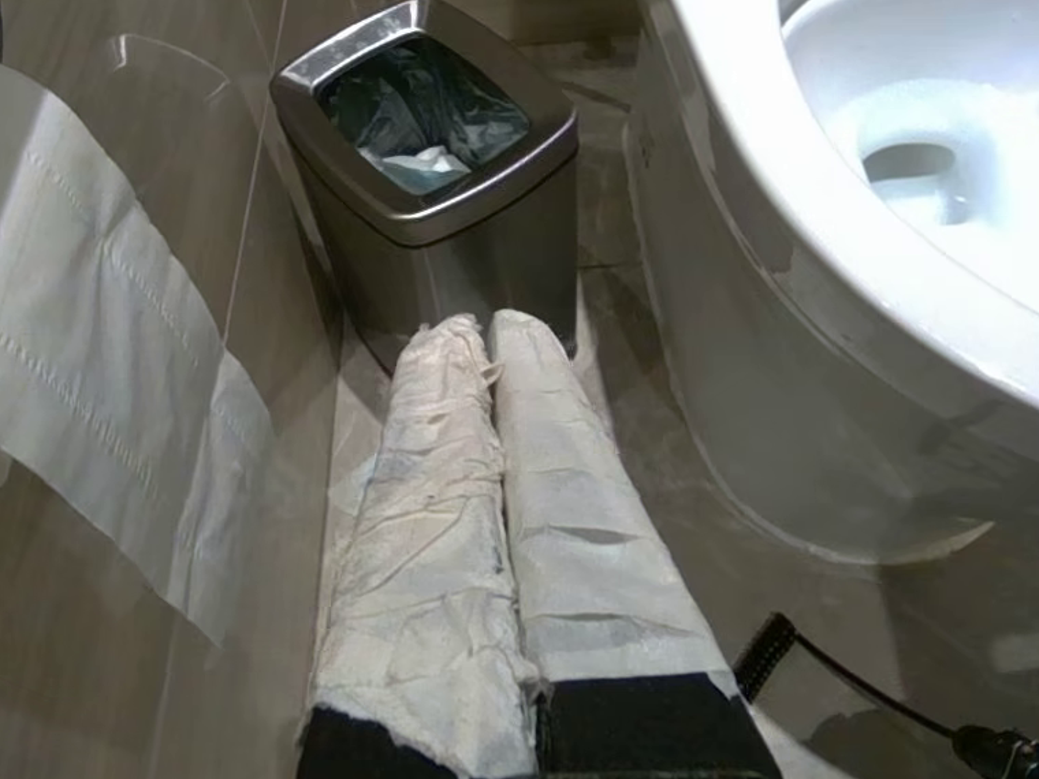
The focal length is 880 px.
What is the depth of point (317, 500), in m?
0.825
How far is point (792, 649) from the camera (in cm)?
71.7
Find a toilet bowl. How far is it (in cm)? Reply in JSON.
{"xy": [952, 122], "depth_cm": 63.4}
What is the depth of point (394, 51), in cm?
74.8
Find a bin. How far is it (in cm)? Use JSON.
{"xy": [429, 122], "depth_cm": 80.9}
